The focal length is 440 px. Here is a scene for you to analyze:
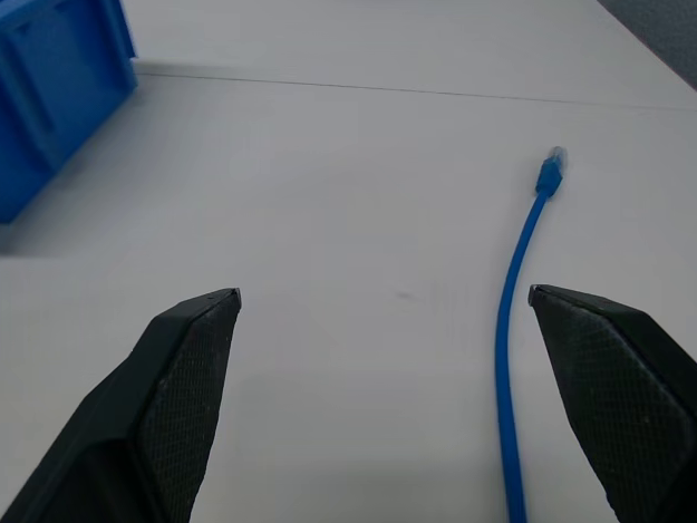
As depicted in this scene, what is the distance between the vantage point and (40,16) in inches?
7.90

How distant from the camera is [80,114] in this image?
0.24 meters

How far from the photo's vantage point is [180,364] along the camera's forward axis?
0.07 metres

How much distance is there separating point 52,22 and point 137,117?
0.07m

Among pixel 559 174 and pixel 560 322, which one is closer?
pixel 560 322

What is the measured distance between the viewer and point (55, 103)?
0.22 meters

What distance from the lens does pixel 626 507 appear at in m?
0.07

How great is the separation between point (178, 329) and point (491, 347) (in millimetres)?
135

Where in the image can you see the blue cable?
(506, 297)

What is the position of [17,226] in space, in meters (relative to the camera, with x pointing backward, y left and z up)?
(-0.200, 0.154, 0.016)

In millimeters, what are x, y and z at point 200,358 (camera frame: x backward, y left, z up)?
(-76, 26, -17)

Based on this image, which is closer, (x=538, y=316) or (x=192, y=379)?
(x=192, y=379)

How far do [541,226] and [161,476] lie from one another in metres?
0.21

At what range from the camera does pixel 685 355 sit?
6.7cm

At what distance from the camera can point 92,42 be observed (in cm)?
24.1

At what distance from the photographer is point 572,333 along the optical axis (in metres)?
0.09

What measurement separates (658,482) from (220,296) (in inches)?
3.23

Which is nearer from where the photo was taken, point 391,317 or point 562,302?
point 562,302
